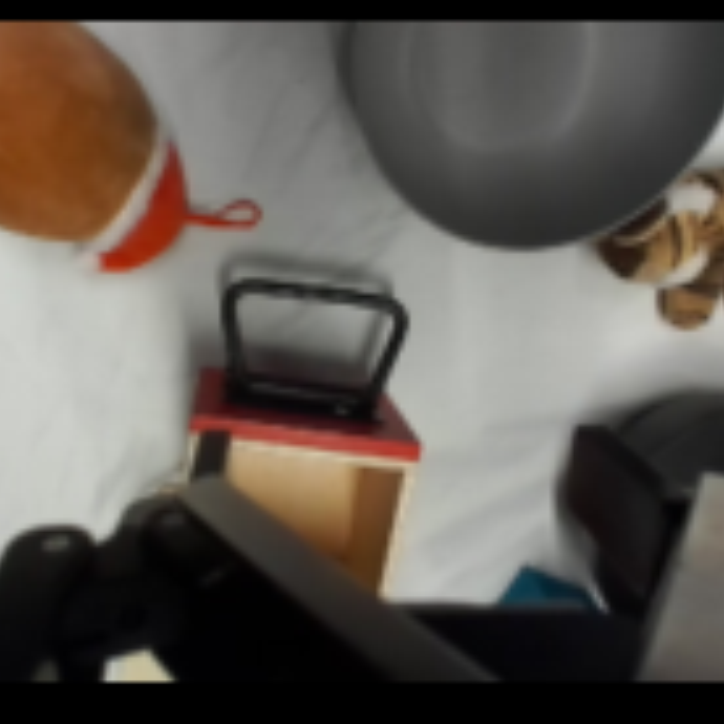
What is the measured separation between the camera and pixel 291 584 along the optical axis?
0.08 meters

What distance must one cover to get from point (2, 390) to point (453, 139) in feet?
1.01

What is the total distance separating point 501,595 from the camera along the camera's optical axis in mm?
492

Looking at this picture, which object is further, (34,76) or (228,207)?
(228,207)

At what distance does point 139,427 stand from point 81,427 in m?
0.04

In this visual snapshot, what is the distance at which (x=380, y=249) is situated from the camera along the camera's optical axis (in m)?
0.38

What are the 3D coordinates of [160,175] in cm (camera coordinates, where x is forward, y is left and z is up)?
(30.2, 9.9, 9.2)

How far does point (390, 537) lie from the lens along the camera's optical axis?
1.211 feet

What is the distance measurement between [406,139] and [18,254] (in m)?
0.23

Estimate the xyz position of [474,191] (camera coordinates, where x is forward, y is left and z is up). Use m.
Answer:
(0.359, -0.060, 0.094)

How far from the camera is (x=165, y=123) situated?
33.5cm

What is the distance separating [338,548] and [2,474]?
232 millimetres

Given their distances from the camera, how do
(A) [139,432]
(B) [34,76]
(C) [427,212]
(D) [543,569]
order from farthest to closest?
(D) [543,569] → (A) [139,432] → (C) [427,212] → (B) [34,76]

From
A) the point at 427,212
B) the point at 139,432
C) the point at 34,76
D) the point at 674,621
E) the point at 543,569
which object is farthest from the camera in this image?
the point at 543,569

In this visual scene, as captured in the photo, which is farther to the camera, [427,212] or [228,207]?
[228,207]

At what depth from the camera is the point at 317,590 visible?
0.272ft

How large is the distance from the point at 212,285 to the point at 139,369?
0.235 feet

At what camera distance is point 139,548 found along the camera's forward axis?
0.10 m

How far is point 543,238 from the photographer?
338 millimetres

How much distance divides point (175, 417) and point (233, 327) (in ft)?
0.29

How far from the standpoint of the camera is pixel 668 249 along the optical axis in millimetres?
351

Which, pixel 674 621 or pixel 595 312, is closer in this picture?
pixel 674 621

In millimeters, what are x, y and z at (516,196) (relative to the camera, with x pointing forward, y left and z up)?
(359, -82, 90)
